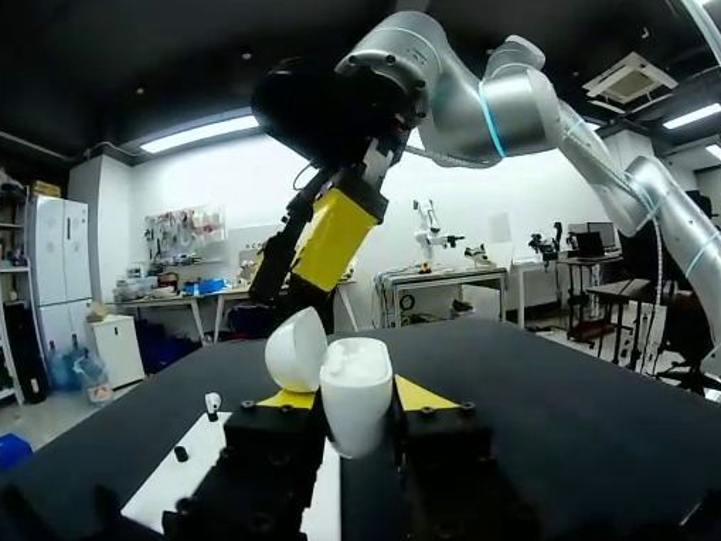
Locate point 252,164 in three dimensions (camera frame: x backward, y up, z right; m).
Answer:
(-3.059, 1.181, -1.210)

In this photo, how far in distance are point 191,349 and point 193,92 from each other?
2.729 metres

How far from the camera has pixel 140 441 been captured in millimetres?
215

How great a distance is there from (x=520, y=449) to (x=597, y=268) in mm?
3528

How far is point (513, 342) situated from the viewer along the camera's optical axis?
1.519 feet

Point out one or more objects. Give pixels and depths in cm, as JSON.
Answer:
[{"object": "small white rounded earbud case", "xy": [354, 405], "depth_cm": 9.1}]

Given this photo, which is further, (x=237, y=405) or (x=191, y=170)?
(x=191, y=170)

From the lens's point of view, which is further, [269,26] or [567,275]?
[567,275]

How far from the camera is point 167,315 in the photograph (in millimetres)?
2795

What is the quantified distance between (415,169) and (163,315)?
127.50 inches

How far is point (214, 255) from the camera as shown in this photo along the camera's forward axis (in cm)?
299.0

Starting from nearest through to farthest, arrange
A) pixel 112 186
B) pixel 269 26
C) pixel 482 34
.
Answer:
pixel 269 26, pixel 482 34, pixel 112 186

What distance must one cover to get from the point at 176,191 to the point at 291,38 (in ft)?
7.154

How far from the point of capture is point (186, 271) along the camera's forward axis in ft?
9.761

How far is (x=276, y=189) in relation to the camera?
3051mm

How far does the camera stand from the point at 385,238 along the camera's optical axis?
9.962 feet

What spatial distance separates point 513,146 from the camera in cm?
27.2

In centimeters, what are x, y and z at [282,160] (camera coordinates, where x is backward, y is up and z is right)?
(-306.9, 121.0, -86.1)
